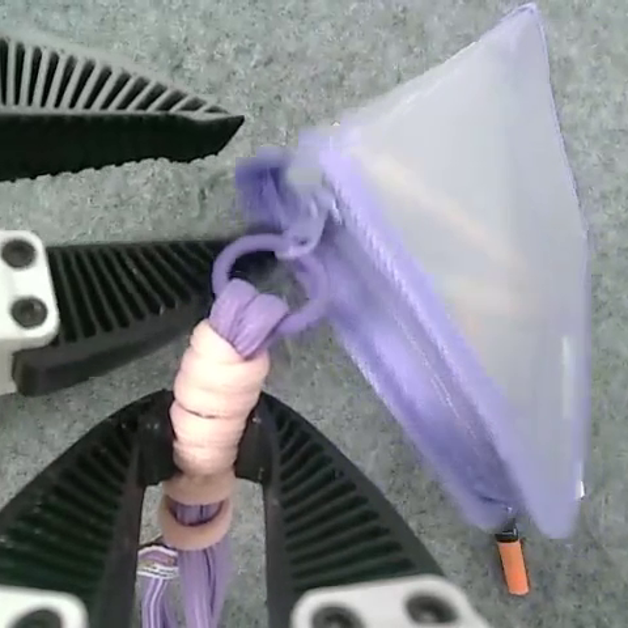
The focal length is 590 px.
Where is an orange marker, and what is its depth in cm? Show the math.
Pixel: (510, 546)
Edge pixels: (506, 532), (520, 594)
Size in the image = sqrt((520 - 506)**2 + (594 - 532)**2) = 64 px
Actual size ~ 3.0 cm
Depth = focal length * actual size / size in the image = 590 * 3.0 / 64 = 27.7 cm
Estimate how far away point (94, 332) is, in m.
0.108
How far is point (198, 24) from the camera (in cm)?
30.9
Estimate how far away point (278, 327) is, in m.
0.109
